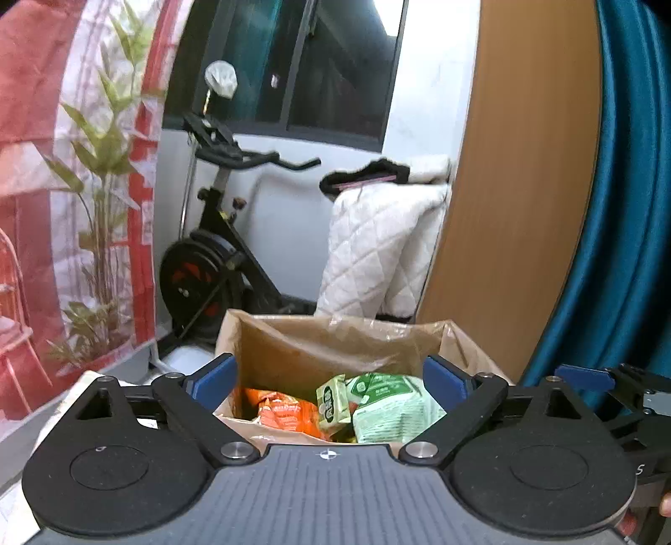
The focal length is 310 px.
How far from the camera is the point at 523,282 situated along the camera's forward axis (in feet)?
1.982

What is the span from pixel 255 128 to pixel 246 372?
4.829ft

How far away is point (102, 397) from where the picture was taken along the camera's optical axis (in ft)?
0.244

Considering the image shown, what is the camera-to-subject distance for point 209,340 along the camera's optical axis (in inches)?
47.70

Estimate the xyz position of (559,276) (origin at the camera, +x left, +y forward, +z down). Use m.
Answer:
(-0.518, 0.562, -0.019)

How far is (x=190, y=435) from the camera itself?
6.4 cm

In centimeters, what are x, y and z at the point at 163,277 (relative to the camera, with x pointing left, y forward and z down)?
(67.5, 115.6, -3.2)

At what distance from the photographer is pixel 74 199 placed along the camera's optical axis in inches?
22.00

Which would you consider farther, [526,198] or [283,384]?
[526,198]

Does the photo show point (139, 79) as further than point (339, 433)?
Yes

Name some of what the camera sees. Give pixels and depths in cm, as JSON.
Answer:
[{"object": "green snack packets", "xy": [389, 406], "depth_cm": 27.9}, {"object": "orange packet", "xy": [285, 412], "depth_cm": 32.0}, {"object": "paper bag", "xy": [293, 343], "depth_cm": 37.4}]

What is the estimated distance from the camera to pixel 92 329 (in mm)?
698

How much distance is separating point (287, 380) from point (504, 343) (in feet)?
1.757

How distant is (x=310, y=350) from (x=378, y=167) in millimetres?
632

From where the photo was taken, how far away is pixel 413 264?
0.798 meters

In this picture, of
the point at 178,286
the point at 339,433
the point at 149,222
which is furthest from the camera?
the point at 178,286

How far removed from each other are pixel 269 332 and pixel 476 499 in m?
0.345

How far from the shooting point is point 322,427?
1.040 feet
